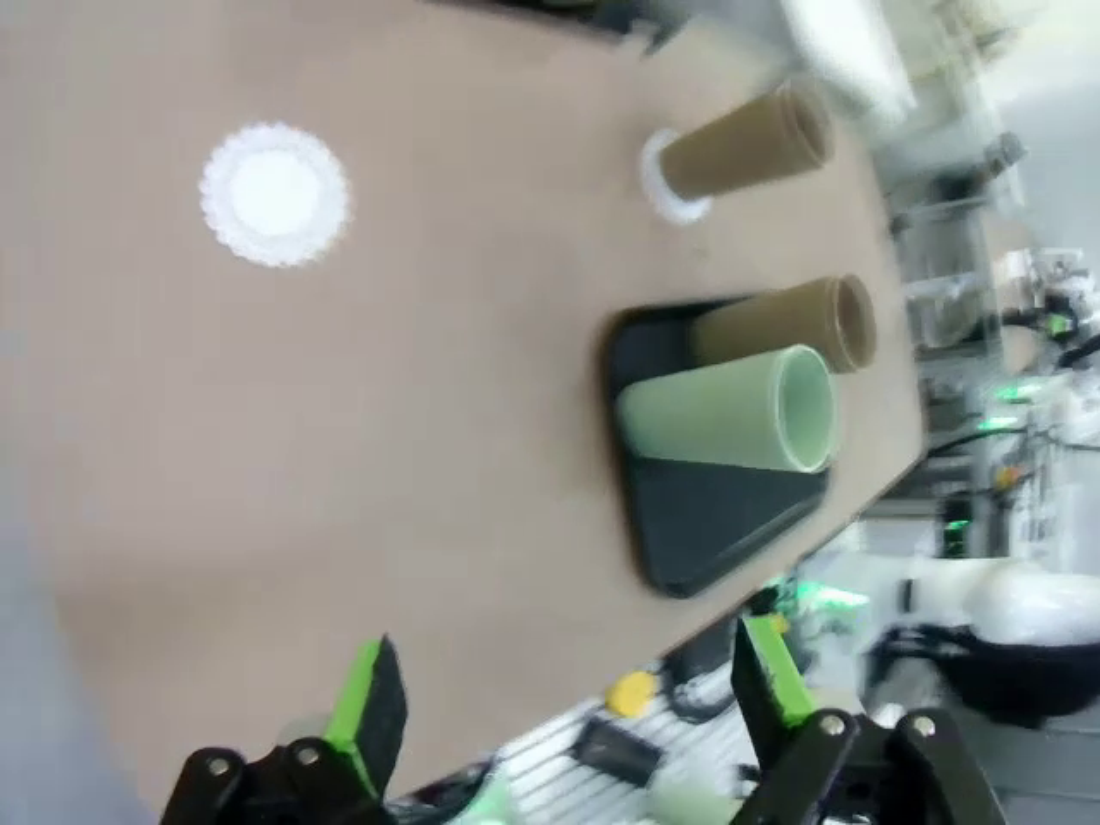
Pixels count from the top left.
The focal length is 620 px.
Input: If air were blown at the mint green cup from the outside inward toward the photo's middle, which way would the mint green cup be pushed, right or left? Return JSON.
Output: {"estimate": "left"}
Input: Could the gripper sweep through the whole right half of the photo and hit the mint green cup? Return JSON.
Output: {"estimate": "yes"}
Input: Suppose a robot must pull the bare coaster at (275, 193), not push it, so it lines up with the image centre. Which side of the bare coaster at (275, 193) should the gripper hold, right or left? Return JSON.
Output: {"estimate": "right"}
